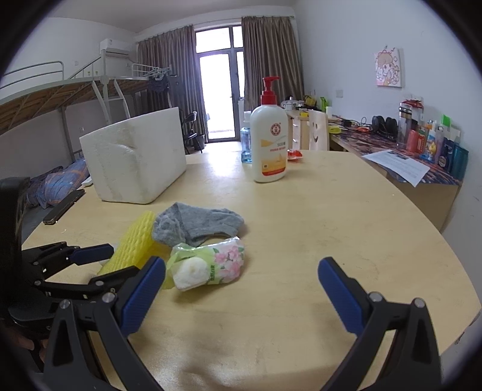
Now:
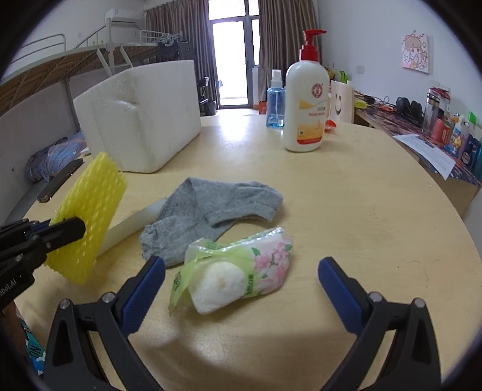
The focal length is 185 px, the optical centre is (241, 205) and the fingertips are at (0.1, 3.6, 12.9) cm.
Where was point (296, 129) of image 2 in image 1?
[260, 164]
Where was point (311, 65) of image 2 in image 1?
[269, 108]
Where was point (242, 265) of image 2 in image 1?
[206, 259]
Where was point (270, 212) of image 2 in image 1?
[233, 231]
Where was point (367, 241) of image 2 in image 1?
[314, 246]
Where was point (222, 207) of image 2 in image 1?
[199, 226]
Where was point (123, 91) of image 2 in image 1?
[123, 137]
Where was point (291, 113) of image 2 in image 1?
[255, 151]
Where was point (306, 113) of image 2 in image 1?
[267, 150]
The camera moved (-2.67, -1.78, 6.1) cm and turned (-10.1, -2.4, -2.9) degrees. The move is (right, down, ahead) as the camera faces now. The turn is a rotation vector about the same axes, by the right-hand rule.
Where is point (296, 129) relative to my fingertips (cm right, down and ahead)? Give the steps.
In image 1: (260, 164)
Lens distortion: too large to triangulate
Estimated depth ≈ 24.7 cm
Right of the camera ≈ 8.0 cm
Down from the camera ≈ -11.0 cm
Offset = (right, down, depth) − fingertips = (8.0, -11.0, 24.7) − (0.1, 3.6, 12.9) = (7.9, -14.6, 11.8) cm
Between the fingers? no
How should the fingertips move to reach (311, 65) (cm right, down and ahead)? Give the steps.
In image 1: (269, 108)
Lens distortion: too large to triangulate
Estimated depth ≈ 18.3 cm
Right of the camera ≈ 9.4 cm
Down from the camera ≈ -18.8 cm
Offset = (right, down, depth) − fingertips = (9.4, -18.8, 18.3) − (0.1, 3.6, 12.9) = (9.3, -22.4, 5.4) cm
Between the fingers? no
